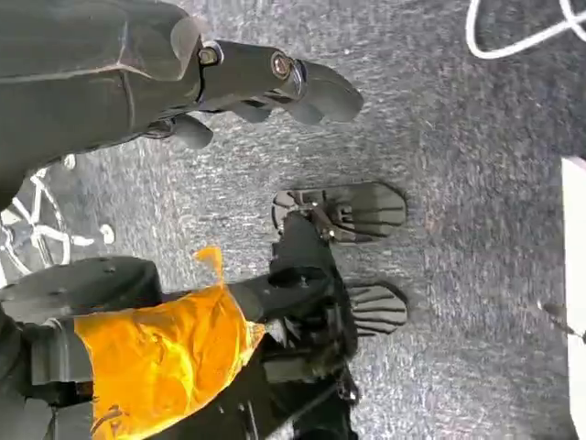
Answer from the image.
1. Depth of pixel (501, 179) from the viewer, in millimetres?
Pixel (501, 179) sits about 597 millimetres away.
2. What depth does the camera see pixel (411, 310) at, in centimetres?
I'd say 71.3 centimetres.
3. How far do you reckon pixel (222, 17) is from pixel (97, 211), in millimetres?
About 592 millimetres.
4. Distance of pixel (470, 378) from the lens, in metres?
That's 0.706 metres.
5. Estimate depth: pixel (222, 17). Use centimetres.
Looks like 70.2 centimetres.
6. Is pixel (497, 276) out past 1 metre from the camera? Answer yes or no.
no
